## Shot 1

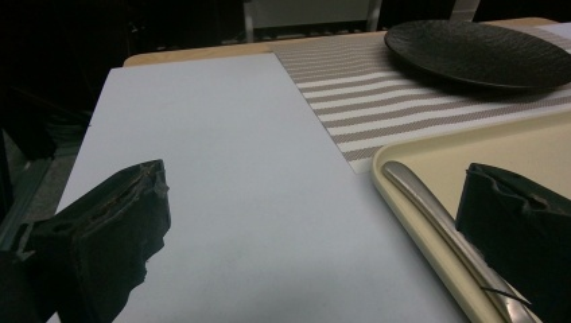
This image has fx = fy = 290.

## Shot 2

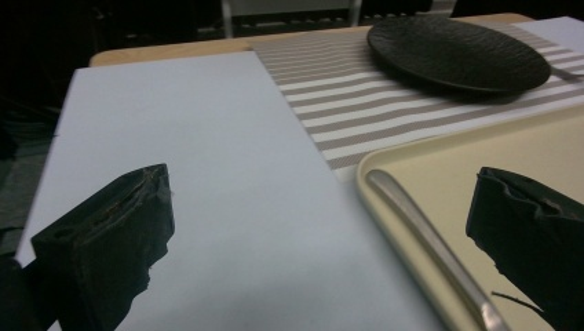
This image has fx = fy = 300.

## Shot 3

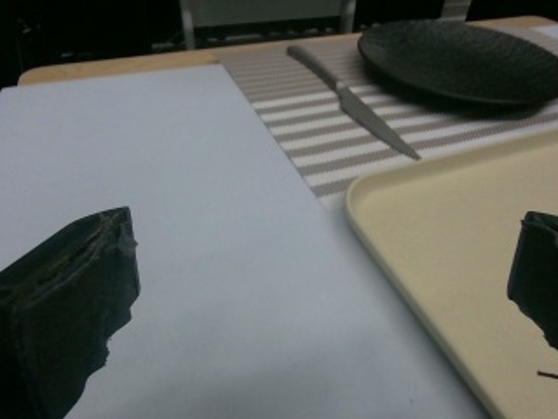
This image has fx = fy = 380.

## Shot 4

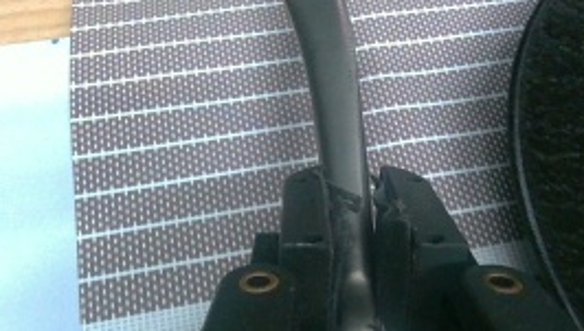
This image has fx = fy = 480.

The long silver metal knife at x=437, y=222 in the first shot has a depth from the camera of 17.9 centimetres.
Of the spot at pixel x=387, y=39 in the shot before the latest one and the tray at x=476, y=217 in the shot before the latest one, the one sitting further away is the spot at pixel x=387, y=39 in the shot before the latest one.
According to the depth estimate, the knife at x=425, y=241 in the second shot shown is 18.4 centimetres from the camera.
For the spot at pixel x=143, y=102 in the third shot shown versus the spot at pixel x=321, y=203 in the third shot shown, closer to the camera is the spot at pixel x=321, y=203 in the third shot shown.
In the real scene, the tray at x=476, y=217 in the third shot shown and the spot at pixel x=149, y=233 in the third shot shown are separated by 20.0 centimetres, point to point.
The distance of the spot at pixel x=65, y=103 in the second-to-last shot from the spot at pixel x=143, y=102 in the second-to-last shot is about 6.6 centimetres.
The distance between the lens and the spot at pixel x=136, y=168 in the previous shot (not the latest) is 26.7 centimetres.
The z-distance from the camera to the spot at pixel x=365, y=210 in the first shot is 19.4 centimetres.
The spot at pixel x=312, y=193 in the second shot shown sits 21.6 centimetres from the camera.
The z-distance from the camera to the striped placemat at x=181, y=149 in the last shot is 15.1 centimetres.
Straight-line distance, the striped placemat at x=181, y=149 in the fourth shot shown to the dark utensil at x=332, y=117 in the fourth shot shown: 5.8 centimetres.
